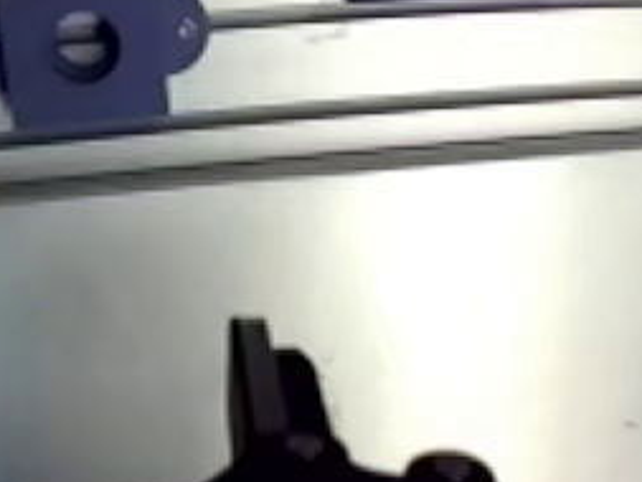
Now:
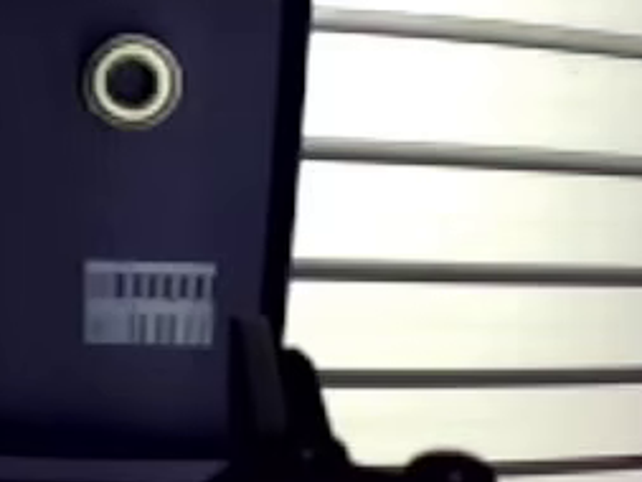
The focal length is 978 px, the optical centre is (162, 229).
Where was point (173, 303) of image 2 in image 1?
out of view
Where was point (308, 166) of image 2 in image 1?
out of view
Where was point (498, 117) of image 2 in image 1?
out of view
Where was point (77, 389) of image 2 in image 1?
out of view
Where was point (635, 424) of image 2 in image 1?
out of view
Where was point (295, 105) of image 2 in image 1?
out of view
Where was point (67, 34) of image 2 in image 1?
out of view
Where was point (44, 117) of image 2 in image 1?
out of view
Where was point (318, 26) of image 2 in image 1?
out of view
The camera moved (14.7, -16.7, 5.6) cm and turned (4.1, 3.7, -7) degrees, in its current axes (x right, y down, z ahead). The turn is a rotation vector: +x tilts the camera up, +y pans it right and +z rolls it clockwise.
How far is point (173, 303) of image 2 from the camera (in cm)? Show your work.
In image 1: out of view, so can't triangulate
Depth ≈ 38.1 cm
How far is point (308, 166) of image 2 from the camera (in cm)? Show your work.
In image 1: out of view, so can't triangulate
Depth ≈ 36.8 cm
